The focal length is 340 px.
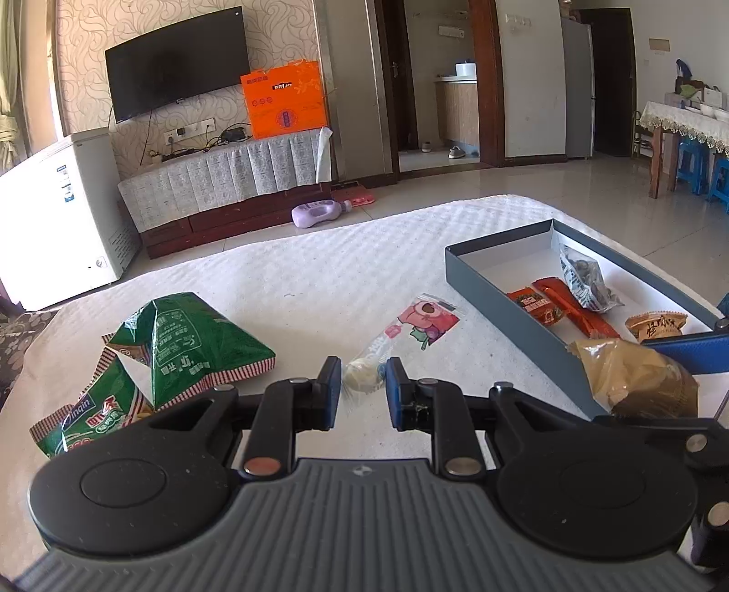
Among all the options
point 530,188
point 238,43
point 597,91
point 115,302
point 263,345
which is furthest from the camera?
point 597,91

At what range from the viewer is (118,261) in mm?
1762

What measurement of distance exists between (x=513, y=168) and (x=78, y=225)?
3526mm

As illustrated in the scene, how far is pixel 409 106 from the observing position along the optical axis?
3370 mm

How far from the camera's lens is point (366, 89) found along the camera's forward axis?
224.4 cm

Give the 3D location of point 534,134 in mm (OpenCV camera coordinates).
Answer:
(1709, -1513, 2846)

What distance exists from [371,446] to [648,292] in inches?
13.36

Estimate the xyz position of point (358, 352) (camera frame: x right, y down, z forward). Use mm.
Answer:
(-5, 62, 313)

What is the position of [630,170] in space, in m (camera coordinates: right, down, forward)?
(3.090, -1.325, 2.854)

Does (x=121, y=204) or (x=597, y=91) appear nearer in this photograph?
(x=121, y=204)

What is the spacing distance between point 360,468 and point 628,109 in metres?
5.23

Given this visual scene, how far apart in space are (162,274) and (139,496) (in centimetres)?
56.9

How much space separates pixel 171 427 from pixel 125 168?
2.76m

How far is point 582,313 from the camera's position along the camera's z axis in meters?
0.28

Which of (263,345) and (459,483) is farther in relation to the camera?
(263,345)

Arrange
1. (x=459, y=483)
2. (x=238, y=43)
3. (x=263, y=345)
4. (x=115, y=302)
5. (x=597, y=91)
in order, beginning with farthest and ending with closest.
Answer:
(x=597, y=91), (x=238, y=43), (x=115, y=302), (x=263, y=345), (x=459, y=483)

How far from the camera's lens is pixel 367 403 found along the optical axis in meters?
0.26

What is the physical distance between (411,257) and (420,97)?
3710mm

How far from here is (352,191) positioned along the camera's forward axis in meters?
2.34

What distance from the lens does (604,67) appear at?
279.2 centimetres

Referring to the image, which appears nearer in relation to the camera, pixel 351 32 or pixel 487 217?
pixel 487 217

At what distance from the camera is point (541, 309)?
0.29 m

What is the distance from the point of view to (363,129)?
2.38 meters
